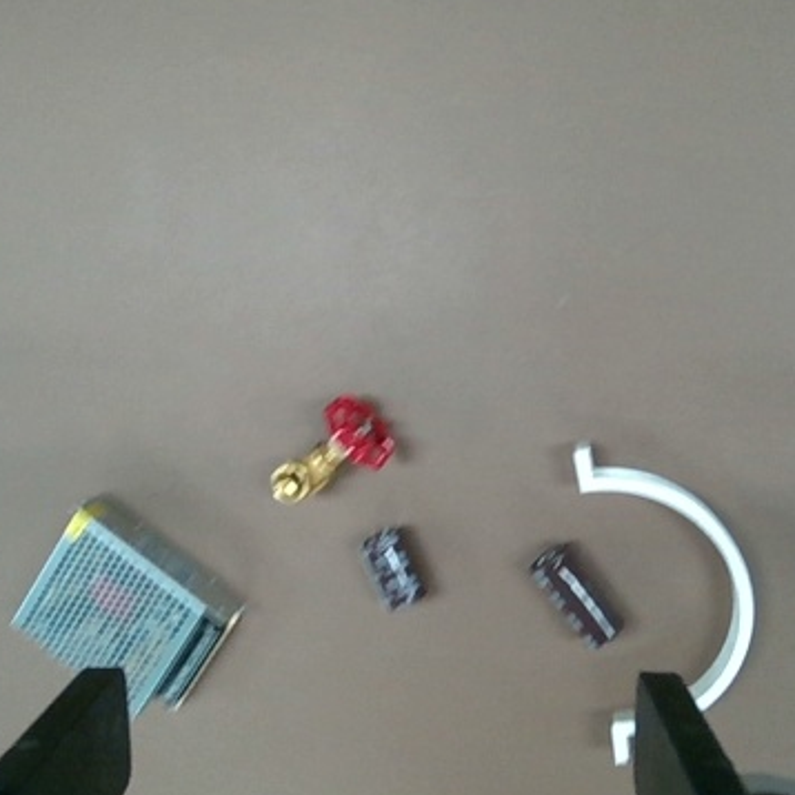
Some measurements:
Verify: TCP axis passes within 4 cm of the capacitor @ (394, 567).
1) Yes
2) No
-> 2) No
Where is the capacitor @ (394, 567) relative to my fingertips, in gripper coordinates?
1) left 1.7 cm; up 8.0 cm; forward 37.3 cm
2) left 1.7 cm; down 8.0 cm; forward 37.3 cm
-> 2) left 1.7 cm; down 8.0 cm; forward 37.3 cm
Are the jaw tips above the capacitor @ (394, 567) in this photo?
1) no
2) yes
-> 1) no
